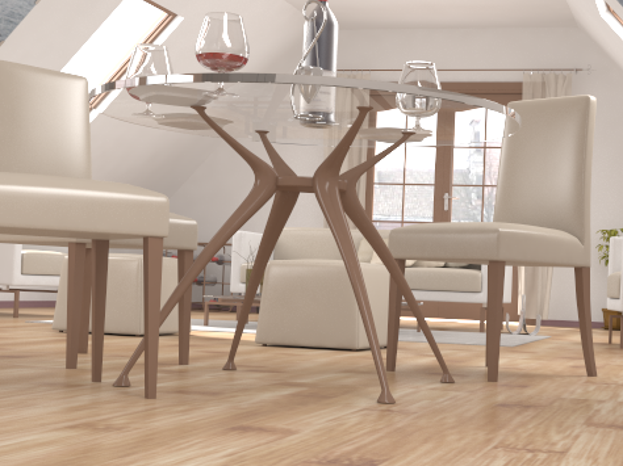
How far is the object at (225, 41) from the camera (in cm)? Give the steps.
Opposite edges: (221, 11), (221, 72)
Physical span ≈ 15.3 cm
Span in pixels = 72 - 11 = 61 px
Focal length ≈ 1170 px
Depth = focal length × physical span / span in pixels = 1170 × 15.3 / 61 = 293.5 cm
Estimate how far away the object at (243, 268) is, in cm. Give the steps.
Opposite edges: (247, 243), (233, 294)
Physical span ≈ 33.7 cm
Span in pixels = √((247 - 233)² + (294 - 243)²) = 53 px
Depth = focal length × physical span / span in pixels = 1170 × 33.7 / 53 = 743.9 cm
